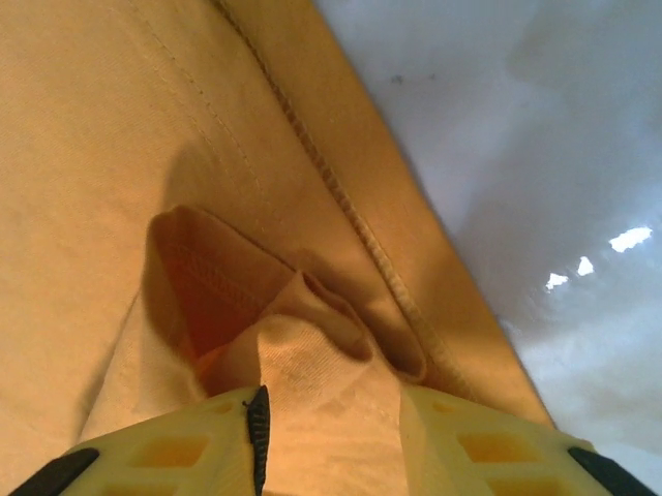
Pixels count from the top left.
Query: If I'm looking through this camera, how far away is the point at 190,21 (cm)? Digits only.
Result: 8.5
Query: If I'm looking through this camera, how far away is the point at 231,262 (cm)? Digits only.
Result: 10.9
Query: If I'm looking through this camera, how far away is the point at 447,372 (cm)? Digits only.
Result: 10.6
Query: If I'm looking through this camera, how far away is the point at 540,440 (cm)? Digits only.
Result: 6.5
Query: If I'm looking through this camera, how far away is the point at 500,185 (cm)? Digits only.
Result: 8.1
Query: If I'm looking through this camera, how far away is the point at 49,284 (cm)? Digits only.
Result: 14.6
